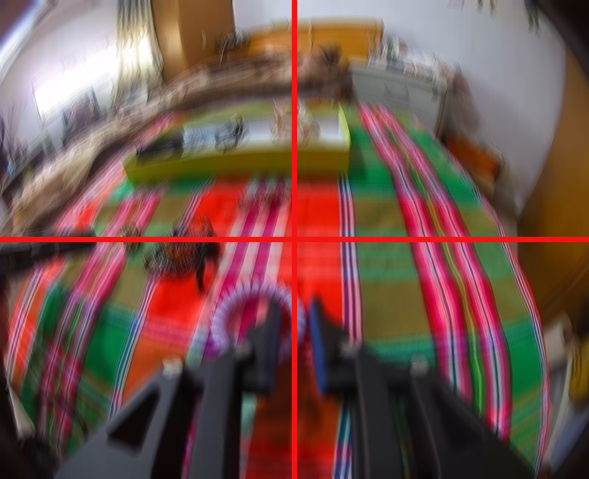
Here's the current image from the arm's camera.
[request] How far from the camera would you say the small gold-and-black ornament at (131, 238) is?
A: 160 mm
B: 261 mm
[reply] A
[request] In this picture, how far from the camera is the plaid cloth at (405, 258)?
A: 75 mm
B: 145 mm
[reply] B
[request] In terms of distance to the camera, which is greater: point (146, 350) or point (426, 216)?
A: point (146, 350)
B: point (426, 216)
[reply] B
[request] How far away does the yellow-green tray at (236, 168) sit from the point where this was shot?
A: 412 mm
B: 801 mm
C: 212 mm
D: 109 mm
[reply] C
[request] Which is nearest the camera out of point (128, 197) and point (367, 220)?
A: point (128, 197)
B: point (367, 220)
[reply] B
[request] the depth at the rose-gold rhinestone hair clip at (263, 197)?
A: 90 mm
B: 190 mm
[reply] B
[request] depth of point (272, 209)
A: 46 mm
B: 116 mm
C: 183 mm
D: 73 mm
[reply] C
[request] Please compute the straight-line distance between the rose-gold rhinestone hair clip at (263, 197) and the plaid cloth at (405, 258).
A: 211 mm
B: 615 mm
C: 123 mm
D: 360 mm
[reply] C
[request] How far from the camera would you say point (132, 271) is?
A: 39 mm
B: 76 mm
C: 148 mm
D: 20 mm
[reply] C
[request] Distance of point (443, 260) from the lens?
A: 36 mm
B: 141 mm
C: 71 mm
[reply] B
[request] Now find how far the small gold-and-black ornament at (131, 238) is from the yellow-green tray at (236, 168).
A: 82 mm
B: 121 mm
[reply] B
